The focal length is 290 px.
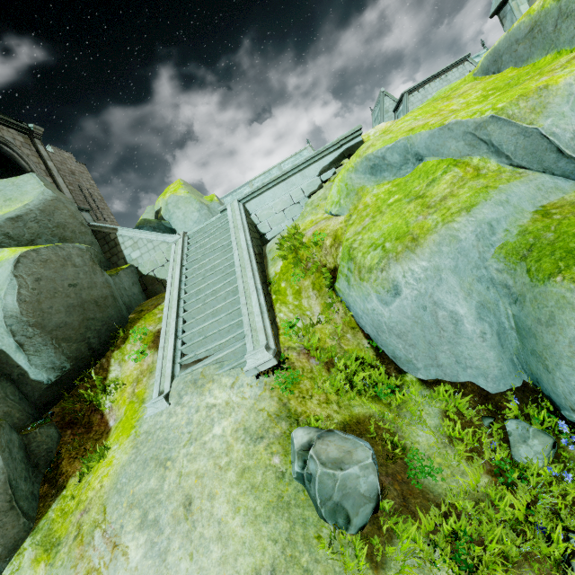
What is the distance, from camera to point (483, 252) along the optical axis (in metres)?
4.77

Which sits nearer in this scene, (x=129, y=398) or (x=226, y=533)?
(x=226, y=533)

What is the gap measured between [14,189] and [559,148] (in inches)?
571

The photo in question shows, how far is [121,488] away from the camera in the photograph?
5055 mm

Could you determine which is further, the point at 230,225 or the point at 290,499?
the point at 230,225

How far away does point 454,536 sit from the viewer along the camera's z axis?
12.1 ft

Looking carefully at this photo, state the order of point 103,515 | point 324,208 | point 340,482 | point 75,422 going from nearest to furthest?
point 340,482 < point 103,515 < point 75,422 < point 324,208

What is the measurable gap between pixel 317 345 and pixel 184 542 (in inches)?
149

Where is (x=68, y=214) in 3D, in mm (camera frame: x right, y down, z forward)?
(-7746, -2593, 10180)

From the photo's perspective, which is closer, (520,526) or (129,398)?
(520,526)

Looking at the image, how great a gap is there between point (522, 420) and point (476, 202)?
3.63m

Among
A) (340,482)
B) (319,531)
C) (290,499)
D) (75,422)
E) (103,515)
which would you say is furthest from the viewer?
(75,422)

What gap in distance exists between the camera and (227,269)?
8.99 meters

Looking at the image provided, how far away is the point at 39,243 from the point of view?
9281mm

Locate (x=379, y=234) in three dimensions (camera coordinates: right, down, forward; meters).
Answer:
(1.97, -1.15, 6.16)

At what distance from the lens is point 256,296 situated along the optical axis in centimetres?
722

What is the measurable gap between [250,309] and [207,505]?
388cm

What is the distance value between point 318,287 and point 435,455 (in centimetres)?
424

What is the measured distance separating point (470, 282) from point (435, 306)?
2.22 feet

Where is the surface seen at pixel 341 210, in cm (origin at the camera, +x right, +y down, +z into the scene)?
(157, -222, 831)

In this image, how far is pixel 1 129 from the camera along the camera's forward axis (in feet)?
44.4

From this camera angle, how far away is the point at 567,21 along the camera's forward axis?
5.54 meters

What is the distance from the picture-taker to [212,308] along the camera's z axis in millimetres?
8211
